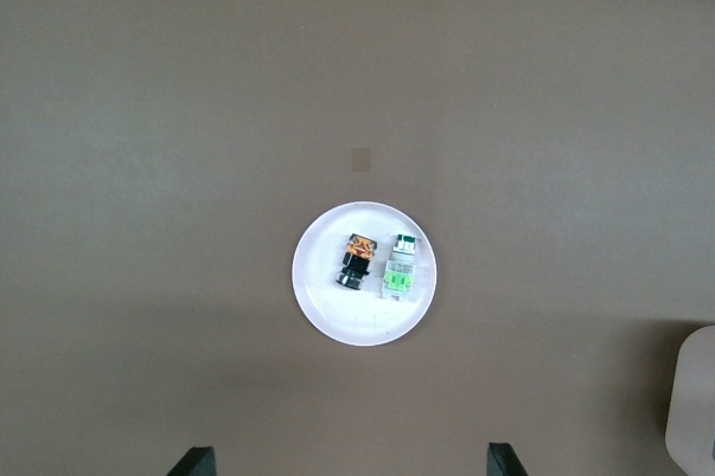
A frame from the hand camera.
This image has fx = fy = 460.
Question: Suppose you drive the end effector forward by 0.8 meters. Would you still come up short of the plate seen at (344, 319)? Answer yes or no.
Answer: No

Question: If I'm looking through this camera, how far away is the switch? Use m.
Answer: Around 0.573 meters

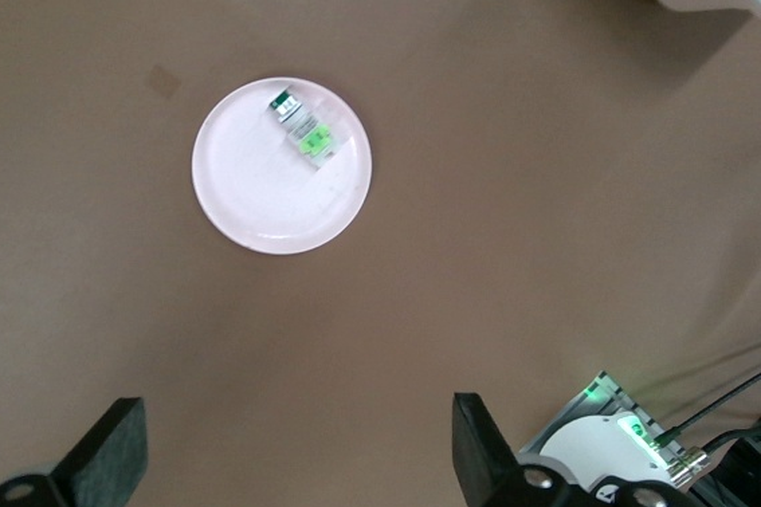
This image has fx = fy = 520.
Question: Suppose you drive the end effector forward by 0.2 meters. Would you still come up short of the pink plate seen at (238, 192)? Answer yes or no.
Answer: Yes

